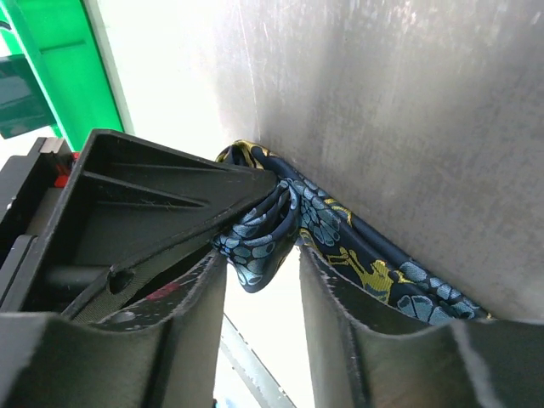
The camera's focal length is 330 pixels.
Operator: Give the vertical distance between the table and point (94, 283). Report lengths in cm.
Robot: 9.0
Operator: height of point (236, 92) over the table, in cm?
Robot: 0.0
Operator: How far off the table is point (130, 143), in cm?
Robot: 5.6
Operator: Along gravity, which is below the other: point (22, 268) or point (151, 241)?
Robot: point (151, 241)
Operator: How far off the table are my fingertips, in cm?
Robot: 2.7
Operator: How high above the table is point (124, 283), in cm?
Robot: 8.3
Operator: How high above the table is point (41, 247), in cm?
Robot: 9.8
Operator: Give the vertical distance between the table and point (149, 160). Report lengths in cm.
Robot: 5.1
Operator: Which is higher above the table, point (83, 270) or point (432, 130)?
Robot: point (83, 270)
